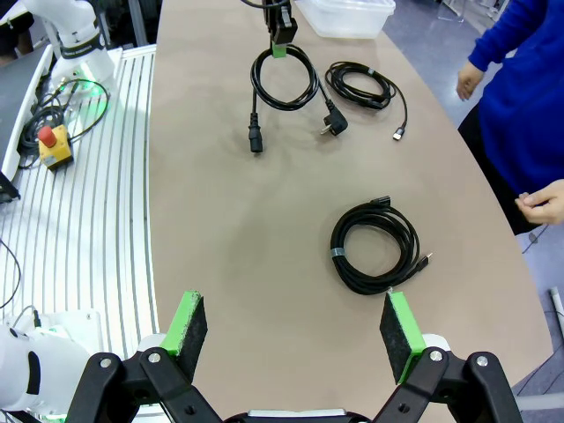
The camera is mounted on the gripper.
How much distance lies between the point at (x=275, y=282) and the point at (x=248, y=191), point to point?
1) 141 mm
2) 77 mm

1

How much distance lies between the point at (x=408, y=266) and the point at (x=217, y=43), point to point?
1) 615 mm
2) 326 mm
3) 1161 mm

1

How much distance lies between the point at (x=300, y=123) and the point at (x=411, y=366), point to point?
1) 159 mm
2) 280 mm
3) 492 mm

3

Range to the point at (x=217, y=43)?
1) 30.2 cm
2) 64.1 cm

2

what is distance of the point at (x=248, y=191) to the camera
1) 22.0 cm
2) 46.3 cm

2

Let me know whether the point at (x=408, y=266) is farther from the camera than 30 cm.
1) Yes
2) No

1

